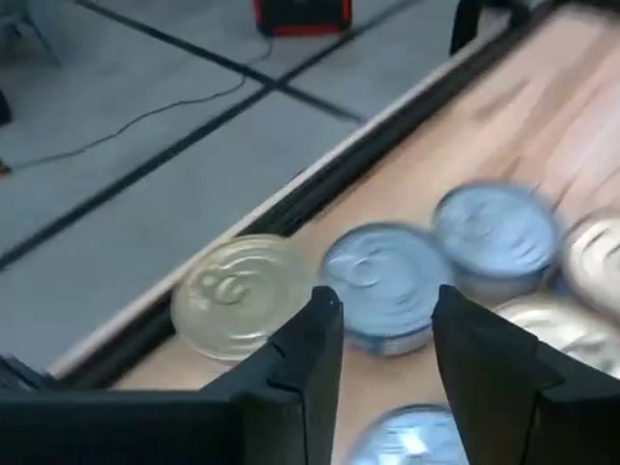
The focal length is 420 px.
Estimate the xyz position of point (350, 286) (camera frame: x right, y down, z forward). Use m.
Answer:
(0.026, 0.034, 0.264)

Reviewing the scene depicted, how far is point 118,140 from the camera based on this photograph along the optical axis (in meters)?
1.982

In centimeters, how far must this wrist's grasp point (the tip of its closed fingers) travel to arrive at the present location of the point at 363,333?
14.2

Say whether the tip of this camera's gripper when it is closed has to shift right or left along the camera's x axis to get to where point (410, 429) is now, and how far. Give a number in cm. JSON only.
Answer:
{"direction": "right", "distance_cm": 3.0}

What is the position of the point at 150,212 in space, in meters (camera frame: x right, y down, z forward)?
(-0.599, -0.075, 1.646)

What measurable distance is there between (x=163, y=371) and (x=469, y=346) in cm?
24.7

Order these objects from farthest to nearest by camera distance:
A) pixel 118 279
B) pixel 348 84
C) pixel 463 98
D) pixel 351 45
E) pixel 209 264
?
pixel 351 45, pixel 348 84, pixel 118 279, pixel 463 98, pixel 209 264

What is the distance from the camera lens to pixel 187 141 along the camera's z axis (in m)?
1.909

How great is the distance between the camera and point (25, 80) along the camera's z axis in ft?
8.052

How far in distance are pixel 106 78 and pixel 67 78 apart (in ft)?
0.754

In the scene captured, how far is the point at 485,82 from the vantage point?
0.453 m

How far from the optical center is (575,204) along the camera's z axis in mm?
324

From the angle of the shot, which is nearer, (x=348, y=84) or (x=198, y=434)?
(x=198, y=434)

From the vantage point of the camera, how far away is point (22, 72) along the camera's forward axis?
2.514 meters

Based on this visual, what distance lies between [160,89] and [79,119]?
410mm

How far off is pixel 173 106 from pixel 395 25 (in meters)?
1.347

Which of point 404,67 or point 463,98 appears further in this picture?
point 404,67

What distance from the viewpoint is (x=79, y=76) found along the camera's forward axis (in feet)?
7.926

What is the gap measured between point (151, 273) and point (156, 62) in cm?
149.7

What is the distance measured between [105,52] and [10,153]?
910 millimetres

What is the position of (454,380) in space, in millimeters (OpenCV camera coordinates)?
(31, 32, 86)

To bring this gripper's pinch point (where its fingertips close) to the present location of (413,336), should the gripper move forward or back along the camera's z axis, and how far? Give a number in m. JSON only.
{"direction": "forward", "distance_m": 0.136}

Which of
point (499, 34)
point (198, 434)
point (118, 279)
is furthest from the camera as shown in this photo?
point (118, 279)

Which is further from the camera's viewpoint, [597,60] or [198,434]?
[597,60]

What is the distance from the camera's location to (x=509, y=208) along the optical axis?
29.0 cm

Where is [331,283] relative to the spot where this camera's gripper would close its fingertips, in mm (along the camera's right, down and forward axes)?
(-6, 12, 158)

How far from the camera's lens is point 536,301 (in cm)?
22.7
